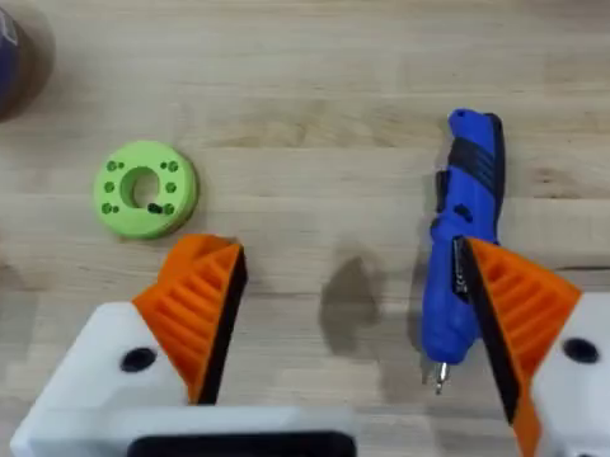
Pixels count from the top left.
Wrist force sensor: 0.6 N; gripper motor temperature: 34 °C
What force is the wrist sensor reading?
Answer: 0.6 N
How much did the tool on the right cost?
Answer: The photo doesn't show its price, so I can't tell.
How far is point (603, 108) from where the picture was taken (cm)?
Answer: It's roughly 38.0 cm from the lens.
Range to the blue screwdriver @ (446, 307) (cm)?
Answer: About 33.9 cm from the camera.
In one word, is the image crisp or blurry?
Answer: Blurry
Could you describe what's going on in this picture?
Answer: A gripper with two orange, ridged fingers on white mounts is held over a pale wooden surface. A blue and black powered screwdriver lies by the right finger, and a round green piece with holes in it sits off to the left. Part of a dark, rounded object also shows in the upper left corner.
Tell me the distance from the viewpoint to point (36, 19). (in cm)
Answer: 49.1 cm or so.
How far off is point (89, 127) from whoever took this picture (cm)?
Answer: That's 46.3 cm.
